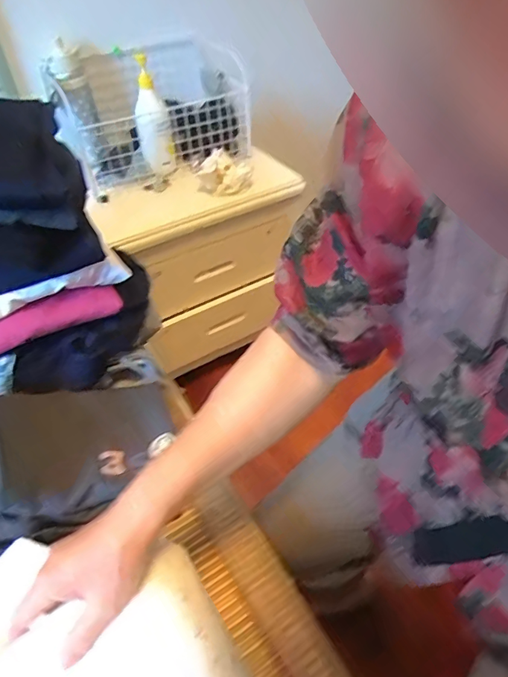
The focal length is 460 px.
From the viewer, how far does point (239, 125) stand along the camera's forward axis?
40.50 inches

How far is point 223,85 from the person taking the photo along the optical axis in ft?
3.501

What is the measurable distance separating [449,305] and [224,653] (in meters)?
0.296

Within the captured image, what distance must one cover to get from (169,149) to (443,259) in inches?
34.10

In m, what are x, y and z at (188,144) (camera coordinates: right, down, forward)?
(-0.143, -0.423, 1.001)

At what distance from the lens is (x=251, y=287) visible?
1.123 meters

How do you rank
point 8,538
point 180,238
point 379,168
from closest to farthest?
point 379,168, point 8,538, point 180,238

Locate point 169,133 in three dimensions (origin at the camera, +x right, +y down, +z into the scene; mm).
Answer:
(-181, -441, 985)

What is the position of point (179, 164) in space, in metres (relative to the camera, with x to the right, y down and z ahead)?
(-0.168, -0.392, 1.033)

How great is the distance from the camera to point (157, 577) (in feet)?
1.233

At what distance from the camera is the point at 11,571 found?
44.4 cm

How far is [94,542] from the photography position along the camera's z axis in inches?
13.60

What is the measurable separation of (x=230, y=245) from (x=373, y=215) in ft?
2.530

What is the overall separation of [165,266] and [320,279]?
64.5cm

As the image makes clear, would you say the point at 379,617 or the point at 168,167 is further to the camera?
the point at 168,167

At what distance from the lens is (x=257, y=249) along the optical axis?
42.31 inches

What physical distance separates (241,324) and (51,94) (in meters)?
0.655

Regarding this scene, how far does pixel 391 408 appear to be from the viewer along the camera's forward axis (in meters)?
0.483

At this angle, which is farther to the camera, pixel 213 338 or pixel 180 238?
pixel 213 338

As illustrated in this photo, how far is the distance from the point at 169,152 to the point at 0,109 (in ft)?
1.656

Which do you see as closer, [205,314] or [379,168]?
[379,168]

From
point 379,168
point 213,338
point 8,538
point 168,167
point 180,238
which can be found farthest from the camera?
point 213,338

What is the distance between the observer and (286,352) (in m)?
0.404
